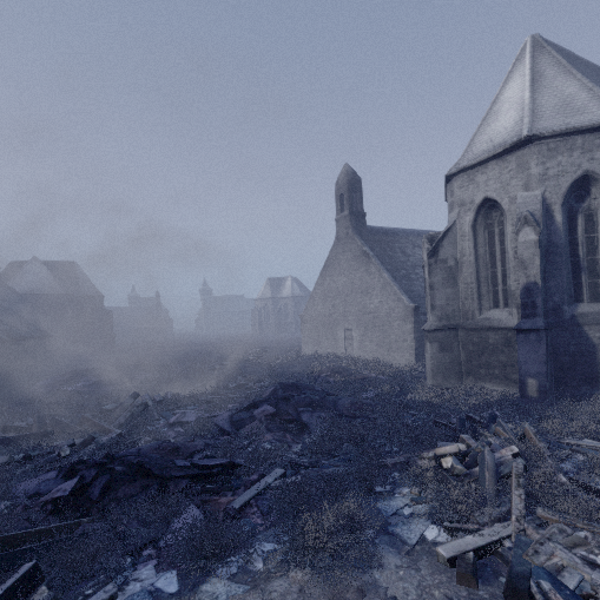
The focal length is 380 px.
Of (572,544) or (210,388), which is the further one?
(210,388)

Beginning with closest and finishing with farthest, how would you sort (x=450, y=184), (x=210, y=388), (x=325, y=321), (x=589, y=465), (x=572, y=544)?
(x=572, y=544)
(x=589, y=465)
(x=450, y=184)
(x=210, y=388)
(x=325, y=321)

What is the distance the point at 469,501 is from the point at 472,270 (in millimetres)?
9089

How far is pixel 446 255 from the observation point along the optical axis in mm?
12837

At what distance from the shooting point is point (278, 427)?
931 cm

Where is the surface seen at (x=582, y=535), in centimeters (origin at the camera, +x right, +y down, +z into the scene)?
(338, 282, 413)

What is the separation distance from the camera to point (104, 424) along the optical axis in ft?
32.6

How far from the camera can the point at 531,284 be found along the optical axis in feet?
31.8

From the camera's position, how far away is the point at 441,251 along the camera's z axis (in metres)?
12.8

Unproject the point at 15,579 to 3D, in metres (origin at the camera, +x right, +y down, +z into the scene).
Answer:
(-2.83, 2.80, 3.73)

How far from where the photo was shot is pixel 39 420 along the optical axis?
10.1 metres

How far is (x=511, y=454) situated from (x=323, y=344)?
2243 centimetres

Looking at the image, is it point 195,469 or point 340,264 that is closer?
point 195,469

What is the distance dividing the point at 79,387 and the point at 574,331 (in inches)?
849

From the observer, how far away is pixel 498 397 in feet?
31.4

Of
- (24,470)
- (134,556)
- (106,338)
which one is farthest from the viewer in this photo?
(106,338)

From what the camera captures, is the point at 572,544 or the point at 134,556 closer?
the point at 572,544

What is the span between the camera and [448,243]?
12.8 m

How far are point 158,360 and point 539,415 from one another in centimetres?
3175

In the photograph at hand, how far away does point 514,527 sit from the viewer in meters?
4.30

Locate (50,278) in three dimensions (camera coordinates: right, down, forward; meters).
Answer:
(-29.38, -2.28, 46.54)

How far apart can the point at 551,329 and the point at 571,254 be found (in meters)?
2.33

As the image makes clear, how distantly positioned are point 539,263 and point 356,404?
6.13m
